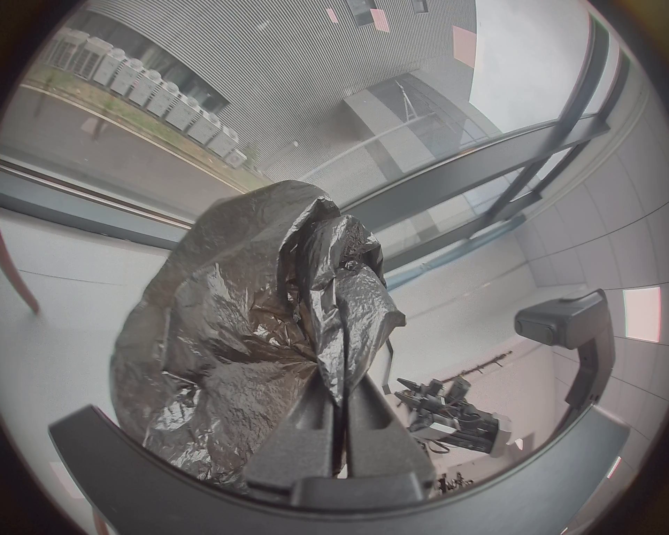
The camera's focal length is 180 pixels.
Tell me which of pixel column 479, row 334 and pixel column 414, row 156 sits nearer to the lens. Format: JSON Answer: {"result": "pixel column 414, row 156"}
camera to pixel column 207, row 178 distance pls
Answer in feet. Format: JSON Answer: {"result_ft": 1.4}
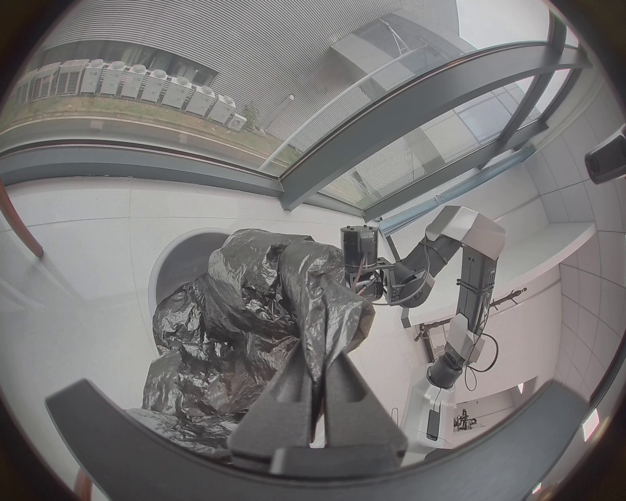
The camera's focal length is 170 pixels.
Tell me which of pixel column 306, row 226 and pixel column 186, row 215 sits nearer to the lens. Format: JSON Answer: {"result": "pixel column 186, row 215"}
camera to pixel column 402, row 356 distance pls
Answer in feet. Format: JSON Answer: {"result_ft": 4.6}
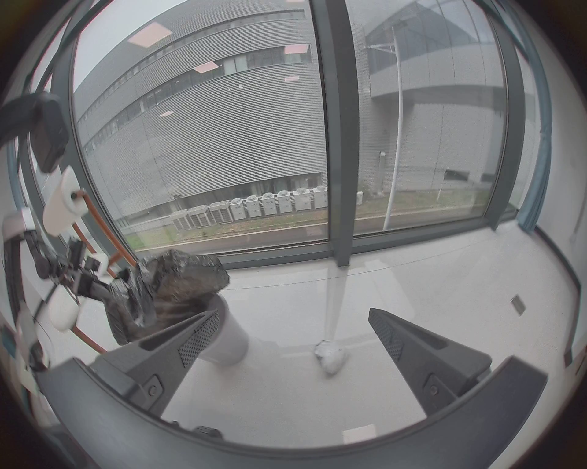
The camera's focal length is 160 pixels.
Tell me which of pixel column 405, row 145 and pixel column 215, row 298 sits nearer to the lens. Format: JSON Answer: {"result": "pixel column 215, row 298"}
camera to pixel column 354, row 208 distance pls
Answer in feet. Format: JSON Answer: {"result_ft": 2.0}
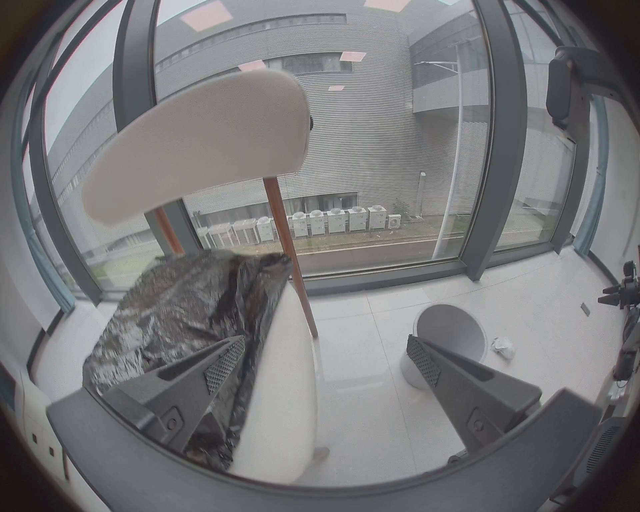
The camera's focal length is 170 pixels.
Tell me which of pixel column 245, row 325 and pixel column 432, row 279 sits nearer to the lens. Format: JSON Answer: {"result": "pixel column 245, row 325"}
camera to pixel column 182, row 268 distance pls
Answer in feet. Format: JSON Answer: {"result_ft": 0.9}
